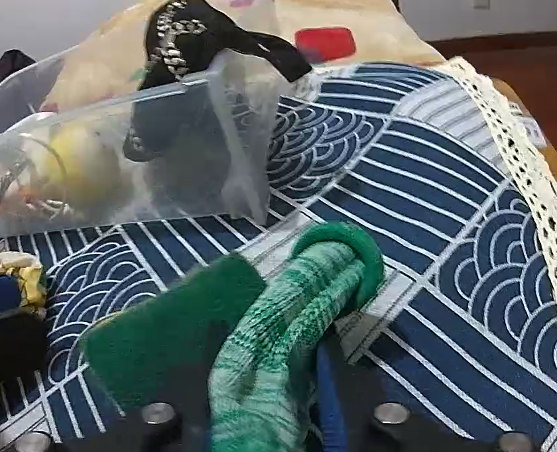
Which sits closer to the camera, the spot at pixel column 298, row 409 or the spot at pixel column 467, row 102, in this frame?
spot at pixel column 298, row 409
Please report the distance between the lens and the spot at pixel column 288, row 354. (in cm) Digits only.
9.7
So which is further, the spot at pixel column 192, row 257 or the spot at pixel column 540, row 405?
spot at pixel column 192, row 257
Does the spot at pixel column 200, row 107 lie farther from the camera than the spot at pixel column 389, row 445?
Yes.
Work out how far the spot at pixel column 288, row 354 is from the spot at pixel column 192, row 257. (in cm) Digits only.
9.6
